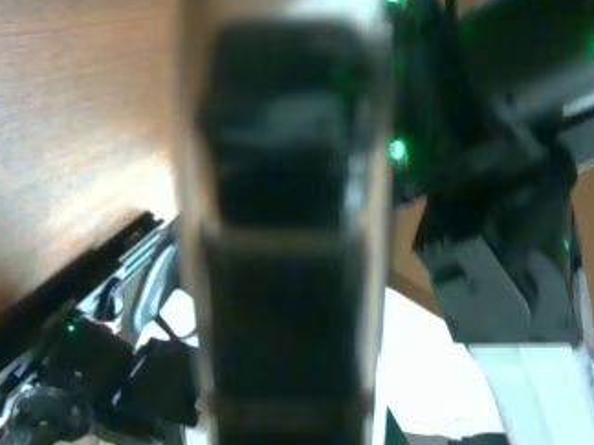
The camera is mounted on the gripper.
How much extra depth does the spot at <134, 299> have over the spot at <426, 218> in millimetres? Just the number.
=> 373
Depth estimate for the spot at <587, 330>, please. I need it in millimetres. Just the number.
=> 260
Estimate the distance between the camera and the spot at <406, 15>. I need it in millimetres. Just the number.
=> 230
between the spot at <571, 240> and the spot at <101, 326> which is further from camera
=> spot at <101, 326>
